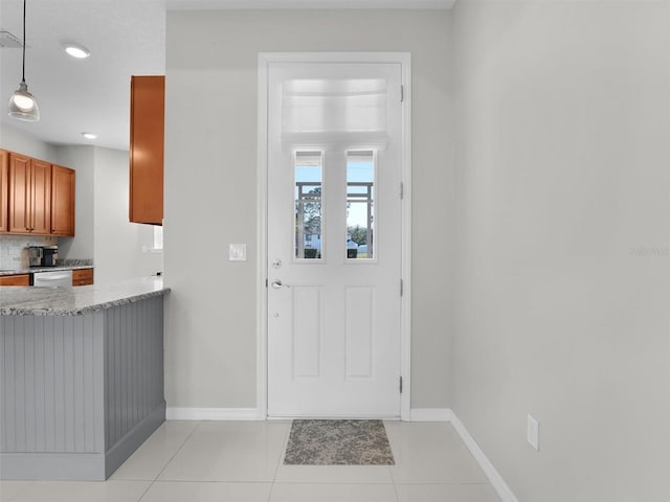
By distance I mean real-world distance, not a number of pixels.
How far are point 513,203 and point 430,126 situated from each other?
1.11 meters

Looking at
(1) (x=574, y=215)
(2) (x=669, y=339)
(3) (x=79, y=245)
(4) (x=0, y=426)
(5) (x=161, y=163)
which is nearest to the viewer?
(2) (x=669, y=339)

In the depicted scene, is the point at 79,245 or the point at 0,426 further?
the point at 79,245

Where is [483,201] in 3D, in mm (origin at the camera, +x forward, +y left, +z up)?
(2121, -794, 267)

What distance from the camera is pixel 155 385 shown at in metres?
2.56

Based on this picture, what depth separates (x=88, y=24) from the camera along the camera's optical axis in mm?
2857

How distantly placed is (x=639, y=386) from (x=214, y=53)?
2.86 meters

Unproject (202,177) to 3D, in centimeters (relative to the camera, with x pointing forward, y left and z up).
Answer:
(269, 90, 50)

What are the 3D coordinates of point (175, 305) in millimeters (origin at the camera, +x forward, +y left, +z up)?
(2688, 1084, -373)

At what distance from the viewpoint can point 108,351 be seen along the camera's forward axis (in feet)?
6.64

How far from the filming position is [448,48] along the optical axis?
2674mm

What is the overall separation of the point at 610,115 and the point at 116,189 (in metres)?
6.56

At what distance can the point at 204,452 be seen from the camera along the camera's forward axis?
2.24m

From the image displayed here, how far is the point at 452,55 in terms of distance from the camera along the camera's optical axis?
2650mm

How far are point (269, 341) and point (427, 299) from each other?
1.11 m

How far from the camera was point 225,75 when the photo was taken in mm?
2676

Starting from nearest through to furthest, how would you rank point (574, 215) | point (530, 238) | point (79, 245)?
point (574, 215)
point (530, 238)
point (79, 245)

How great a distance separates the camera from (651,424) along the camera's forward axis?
100 centimetres

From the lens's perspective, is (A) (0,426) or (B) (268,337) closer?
(A) (0,426)

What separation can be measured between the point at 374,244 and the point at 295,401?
1.19 meters

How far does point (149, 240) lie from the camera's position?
636 centimetres

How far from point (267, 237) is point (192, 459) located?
1.38 meters

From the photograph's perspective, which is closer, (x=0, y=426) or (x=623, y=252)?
(x=623, y=252)
